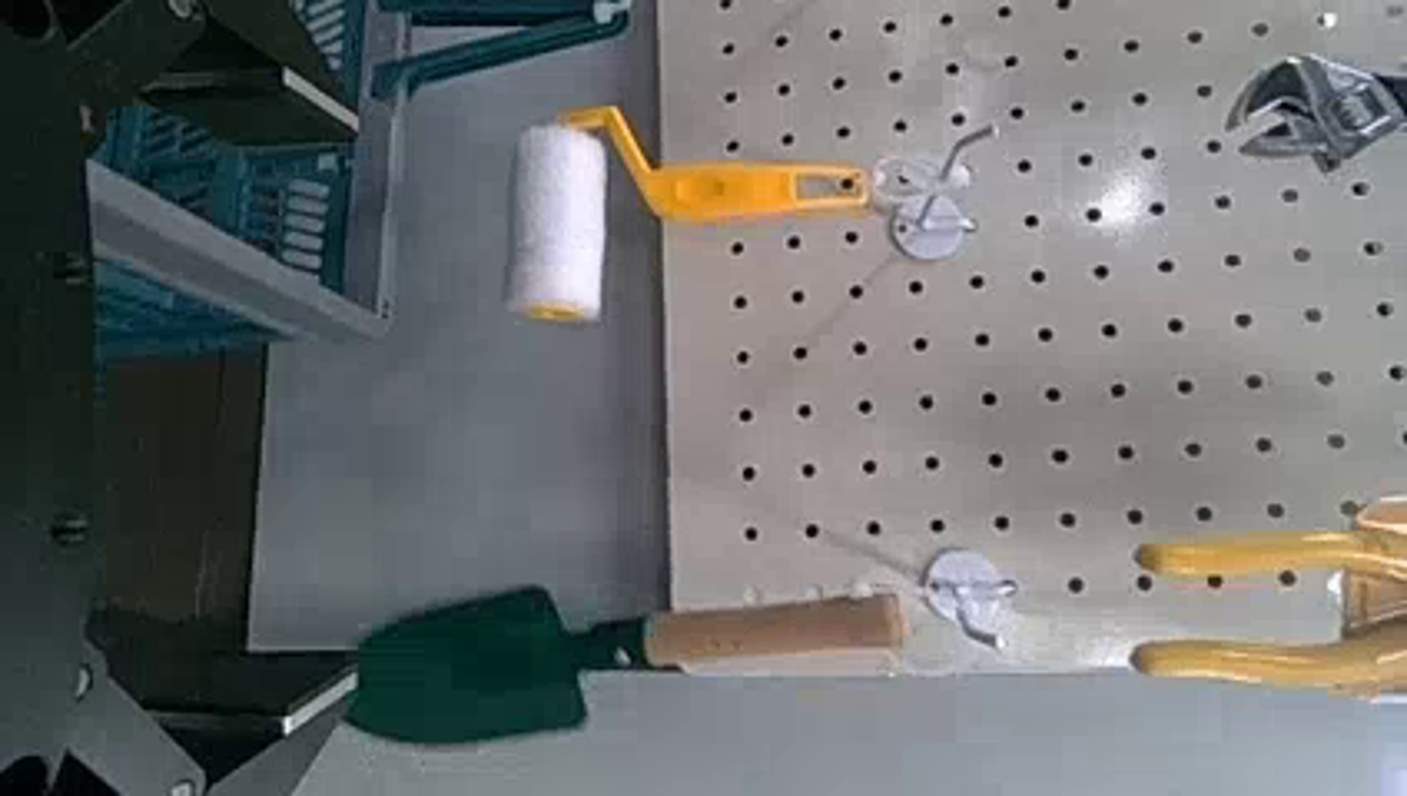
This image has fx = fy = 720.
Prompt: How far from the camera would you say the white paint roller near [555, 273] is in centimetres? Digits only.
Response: 30.1

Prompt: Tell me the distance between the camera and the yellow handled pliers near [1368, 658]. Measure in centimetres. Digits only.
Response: 23.0

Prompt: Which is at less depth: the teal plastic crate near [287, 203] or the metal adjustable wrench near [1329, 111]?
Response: metal adjustable wrench

